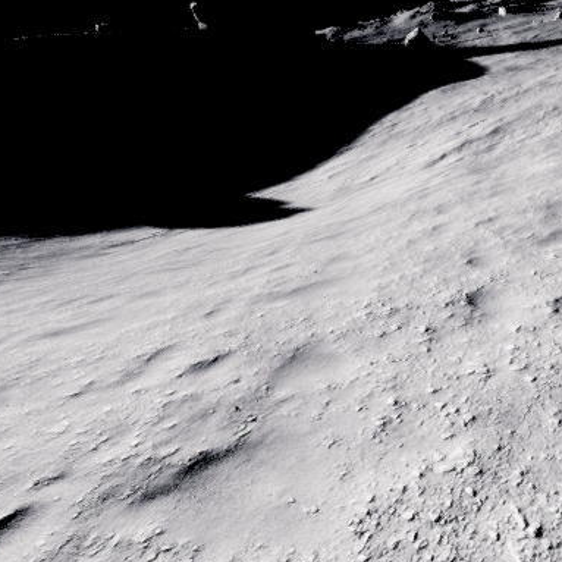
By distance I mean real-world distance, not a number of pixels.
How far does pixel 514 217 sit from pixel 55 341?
8167mm

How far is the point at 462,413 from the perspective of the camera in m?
3.52

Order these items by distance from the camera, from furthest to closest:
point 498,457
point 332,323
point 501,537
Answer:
point 332,323 > point 498,457 > point 501,537

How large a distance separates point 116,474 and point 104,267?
12.1m

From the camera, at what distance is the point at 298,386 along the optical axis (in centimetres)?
472

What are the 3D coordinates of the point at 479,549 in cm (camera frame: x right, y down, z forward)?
(104, 138, 247)

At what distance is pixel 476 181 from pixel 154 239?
12822mm

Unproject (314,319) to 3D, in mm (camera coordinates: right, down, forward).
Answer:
(481, 485, 6315)

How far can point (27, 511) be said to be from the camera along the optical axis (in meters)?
3.96

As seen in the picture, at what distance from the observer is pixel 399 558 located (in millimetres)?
2601

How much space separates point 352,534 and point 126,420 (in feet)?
9.31

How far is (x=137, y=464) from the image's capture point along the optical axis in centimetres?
417

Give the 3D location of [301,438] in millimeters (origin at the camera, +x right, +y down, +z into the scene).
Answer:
(190, 1247, 3925)

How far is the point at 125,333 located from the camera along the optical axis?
7843 millimetres

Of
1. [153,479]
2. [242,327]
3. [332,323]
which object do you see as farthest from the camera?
[242,327]

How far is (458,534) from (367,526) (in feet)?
1.75

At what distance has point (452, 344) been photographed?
455 cm

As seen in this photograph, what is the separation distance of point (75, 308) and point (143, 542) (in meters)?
7.95

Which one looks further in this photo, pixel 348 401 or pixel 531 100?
pixel 531 100

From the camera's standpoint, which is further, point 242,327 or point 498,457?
point 242,327

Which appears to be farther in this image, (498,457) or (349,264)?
(349,264)

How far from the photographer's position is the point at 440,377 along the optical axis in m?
4.06

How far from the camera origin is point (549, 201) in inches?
328
